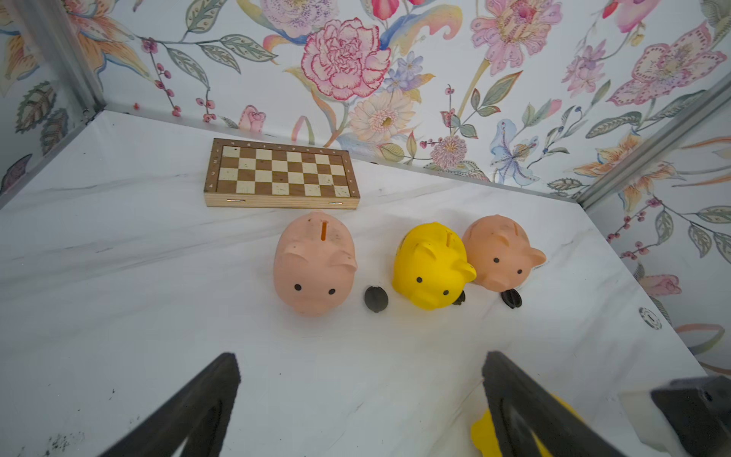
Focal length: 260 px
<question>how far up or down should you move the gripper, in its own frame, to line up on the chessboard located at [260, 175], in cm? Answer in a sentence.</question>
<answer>The up/down move of the end effector in its own frame that lines it up with the chessboard located at [260, 175] is 3.4 cm down.</answer>
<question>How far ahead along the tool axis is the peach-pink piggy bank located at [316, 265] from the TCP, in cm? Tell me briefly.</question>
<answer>About 15.7 cm, forward only.</answer>
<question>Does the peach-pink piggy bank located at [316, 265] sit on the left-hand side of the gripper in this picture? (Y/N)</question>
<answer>Y</answer>
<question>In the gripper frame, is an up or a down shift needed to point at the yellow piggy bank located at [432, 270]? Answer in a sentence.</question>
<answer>To aim directly at the yellow piggy bank located at [432, 270], the end effector must shift, in its own frame, down.</answer>
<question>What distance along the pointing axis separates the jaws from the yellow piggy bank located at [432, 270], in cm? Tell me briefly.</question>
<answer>19.7 cm or so.</answer>
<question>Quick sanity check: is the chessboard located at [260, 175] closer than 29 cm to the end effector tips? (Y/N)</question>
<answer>N</answer>
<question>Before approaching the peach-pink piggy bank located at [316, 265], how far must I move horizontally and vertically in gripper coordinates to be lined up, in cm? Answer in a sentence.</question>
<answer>The gripper should go 4.8 cm left and 7.0 cm down.</answer>
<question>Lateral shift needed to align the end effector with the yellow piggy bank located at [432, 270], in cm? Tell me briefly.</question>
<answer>About 8.7 cm right.</answer>
